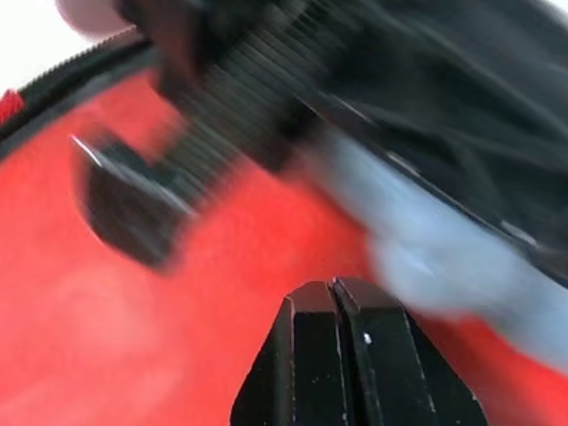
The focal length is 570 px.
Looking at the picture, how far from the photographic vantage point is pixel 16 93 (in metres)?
0.15

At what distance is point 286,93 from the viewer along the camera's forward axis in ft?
0.26

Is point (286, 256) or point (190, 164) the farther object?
point (286, 256)

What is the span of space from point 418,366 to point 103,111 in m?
0.12

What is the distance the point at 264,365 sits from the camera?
74 mm

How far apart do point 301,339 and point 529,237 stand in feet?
0.11

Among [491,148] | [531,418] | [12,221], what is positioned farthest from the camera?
[12,221]

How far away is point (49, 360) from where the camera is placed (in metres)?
0.11

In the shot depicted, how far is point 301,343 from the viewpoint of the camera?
7.5 centimetres

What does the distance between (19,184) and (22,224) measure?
12 millimetres

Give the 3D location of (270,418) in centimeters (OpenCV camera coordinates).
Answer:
(-0.2, 2.4, 6.6)

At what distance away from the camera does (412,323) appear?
3.15 inches

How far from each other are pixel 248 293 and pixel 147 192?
0.152 ft

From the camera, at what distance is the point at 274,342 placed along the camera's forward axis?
7.9 centimetres

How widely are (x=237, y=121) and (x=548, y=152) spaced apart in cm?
3.9

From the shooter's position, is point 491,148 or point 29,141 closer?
point 491,148

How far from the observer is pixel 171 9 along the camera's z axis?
0.08 m

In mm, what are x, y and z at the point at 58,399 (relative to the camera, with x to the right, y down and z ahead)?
(-45, 38, 110)

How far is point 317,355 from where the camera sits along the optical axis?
7.4 centimetres

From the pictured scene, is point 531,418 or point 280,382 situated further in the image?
point 531,418

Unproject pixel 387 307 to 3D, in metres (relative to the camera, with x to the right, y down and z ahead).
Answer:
(0.015, 0.014, 0.081)

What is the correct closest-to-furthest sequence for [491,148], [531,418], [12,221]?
[491,148], [531,418], [12,221]
